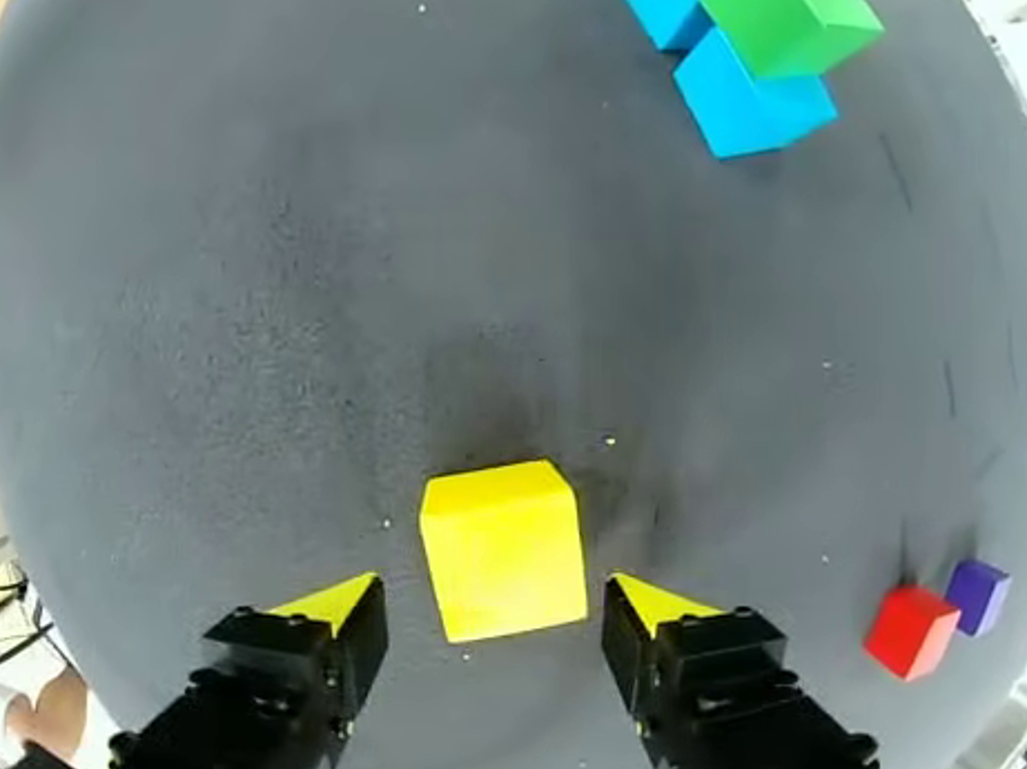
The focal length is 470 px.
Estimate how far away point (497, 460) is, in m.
0.116
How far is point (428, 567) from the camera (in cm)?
11.8
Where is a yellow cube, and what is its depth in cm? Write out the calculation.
Position in the image: (500, 527)
Edges: (429, 563), (580, 538)
Apparent size = √((580 - 429)² + (563 - 538)²) = 153 px
Physical size ≈ 2.9 cm
Distance from the camera = focal length · physical size / apparent size = 470 · 2.9 / 153 = 8.9 cm
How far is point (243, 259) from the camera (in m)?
0.104
